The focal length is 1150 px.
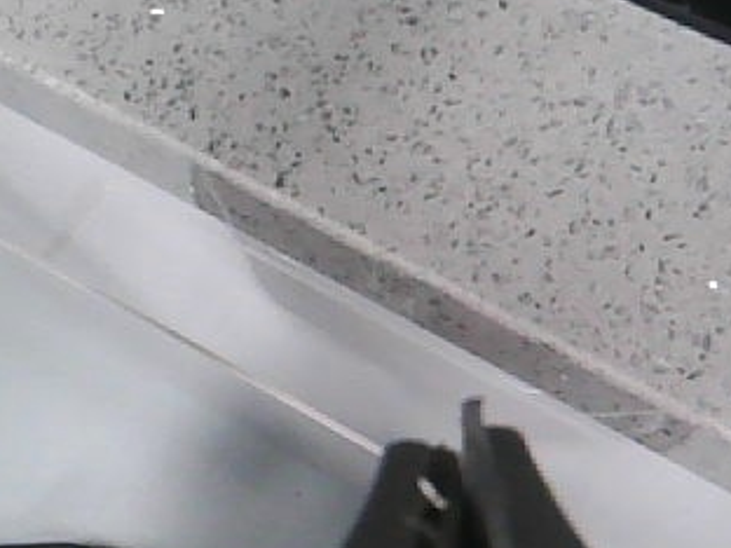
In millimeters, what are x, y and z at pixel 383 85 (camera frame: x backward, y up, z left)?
(-271, 45, -4)

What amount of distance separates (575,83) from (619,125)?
0.015 m

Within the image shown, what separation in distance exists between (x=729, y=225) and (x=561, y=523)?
0.567 ft

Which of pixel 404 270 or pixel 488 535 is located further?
pixel 404 270

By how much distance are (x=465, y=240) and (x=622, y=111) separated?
0.159 ft

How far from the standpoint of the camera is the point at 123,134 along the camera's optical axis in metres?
0.278

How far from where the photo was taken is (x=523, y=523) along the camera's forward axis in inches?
3.68

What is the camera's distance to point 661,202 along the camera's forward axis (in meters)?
0.254

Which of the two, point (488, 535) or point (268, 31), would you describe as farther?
point (268, 31)

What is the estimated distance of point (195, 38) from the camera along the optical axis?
0.278 meters

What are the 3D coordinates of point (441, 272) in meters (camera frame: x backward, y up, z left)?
(-0.254, 0.000, -0.017)

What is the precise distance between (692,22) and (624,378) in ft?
0.289

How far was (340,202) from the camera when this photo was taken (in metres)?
0.261

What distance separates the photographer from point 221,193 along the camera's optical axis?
0.272 m

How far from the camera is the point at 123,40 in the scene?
11.01 inches

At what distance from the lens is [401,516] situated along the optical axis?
0.096 metres

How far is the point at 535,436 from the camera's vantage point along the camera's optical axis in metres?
0.310

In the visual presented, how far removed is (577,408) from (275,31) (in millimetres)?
114

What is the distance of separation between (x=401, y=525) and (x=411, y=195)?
17.1 cm

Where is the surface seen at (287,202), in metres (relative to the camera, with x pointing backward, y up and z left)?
(-0.262, 0.016, 0.018)
